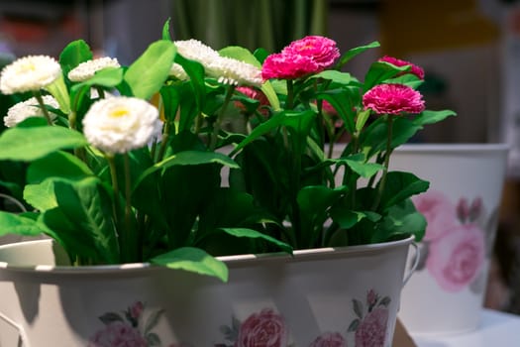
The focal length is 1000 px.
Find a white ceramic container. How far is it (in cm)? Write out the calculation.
Pixel: (452, 233)
Edge pixels: (442, 332), (462, 144)
Size in the image = √((462 − 442)² + (332 − 144)²) = 189 px
Physical size ≈ 16.2 cm
Distance = focal length × physical size ÷ size in the image = 1000 × 16.2 ÷ 189 = 85.7 cm
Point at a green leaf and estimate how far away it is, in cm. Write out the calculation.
Pixel: (189, 162)
Edge pixels: (136, 180), (229, 157)
Size in the image = √((229 − 136)² + (180 − 157)²) = 96 px
Physical size ≈ 5.5 cm
Distance = focal length × physical size ÷ size in the image = 1000 × 5.5 ÷ 96 = 57.3 cm
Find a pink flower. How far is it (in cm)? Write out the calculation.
Pixel: (301, 58)
Edge pixels: (261, 71), (336, 47)
Size in the image = √((336 − 261)² + (71 − 47)²) = 79 px
Physical size ≈ 4.7 cm
Distance = focal length × physical size ÷ size in the image = 1000 × 4.7 ÷ 79 = 59.5 cm
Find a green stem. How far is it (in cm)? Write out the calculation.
Pixel: (129, 215)
Edge pixels: (125, 153), (134, 261)
Size in the image = √((134 − 125)² + (261 − 153)²) = 108 px
Physical size ≈ 6.4 cm
Distance = focal length × physical size ÷ size in the image = 1000 × 6.4 ÷ 108 = 59.3 cm
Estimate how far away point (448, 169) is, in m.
0.844
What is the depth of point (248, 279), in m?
0.586
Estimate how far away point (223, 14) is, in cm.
84.8
